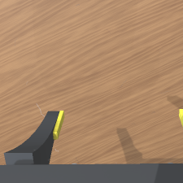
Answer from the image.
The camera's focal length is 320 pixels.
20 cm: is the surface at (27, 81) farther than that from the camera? Yes
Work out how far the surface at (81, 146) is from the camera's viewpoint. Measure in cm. About 32.5 cm
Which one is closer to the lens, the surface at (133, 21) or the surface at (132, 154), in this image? The surface at (133, 21)
